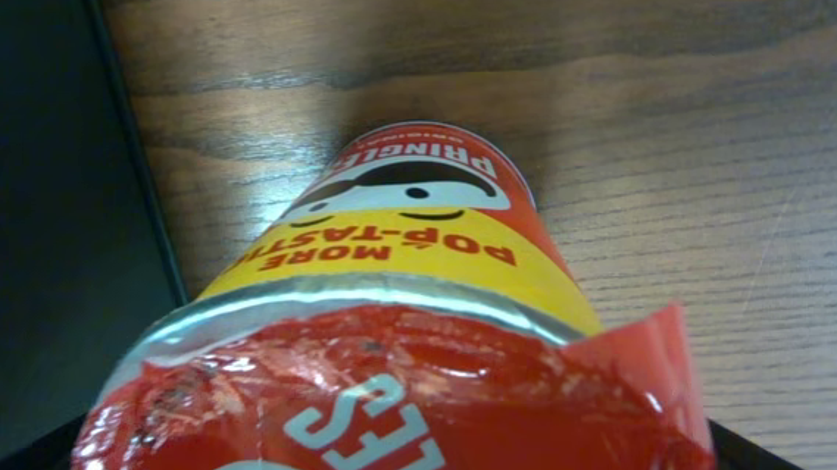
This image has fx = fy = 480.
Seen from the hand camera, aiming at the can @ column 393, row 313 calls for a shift up.
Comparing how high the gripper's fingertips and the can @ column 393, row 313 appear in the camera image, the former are lower.
